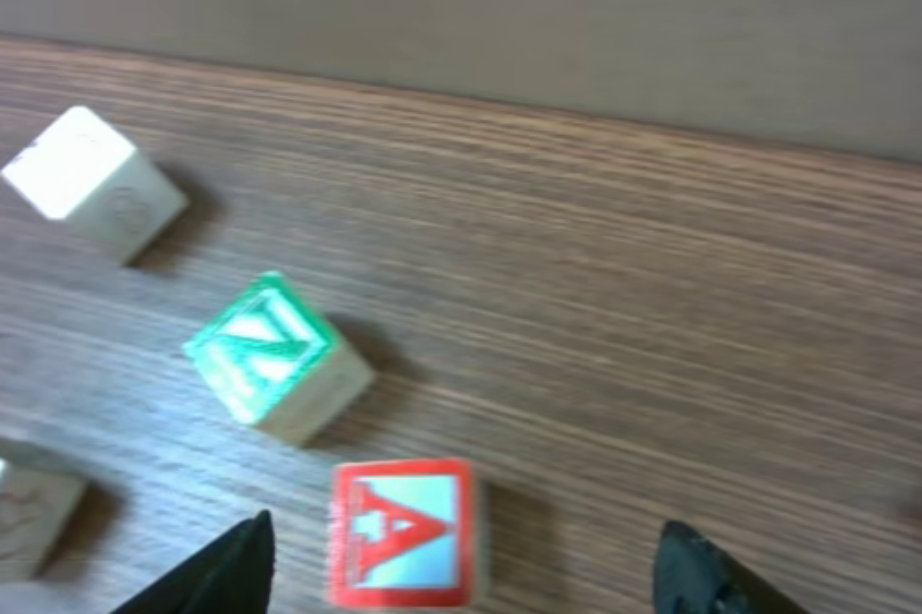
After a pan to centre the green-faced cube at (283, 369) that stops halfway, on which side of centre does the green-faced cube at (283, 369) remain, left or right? left
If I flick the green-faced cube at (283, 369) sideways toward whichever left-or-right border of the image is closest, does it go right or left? left
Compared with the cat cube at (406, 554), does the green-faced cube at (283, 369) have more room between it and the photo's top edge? no
